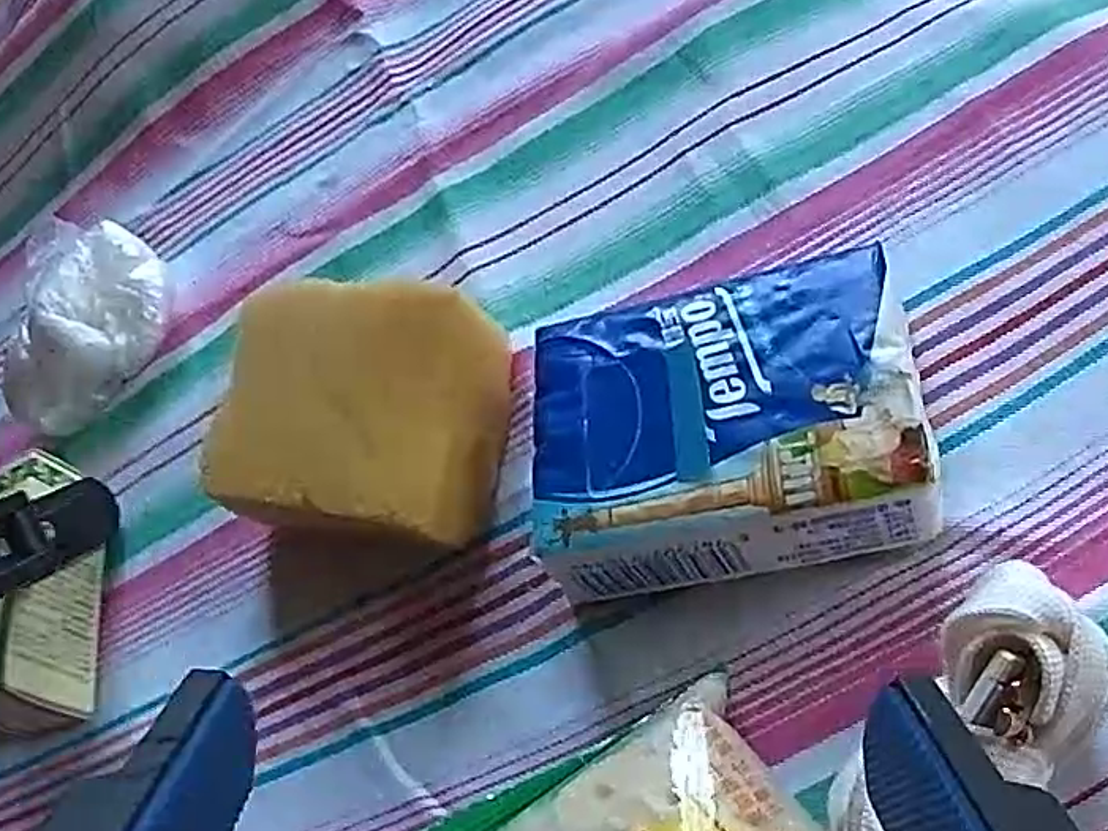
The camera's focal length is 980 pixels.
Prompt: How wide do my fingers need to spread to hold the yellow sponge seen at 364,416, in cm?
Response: roughly 6.5 centimetres

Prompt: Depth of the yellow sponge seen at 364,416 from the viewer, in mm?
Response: It's about 198 millimetres away.

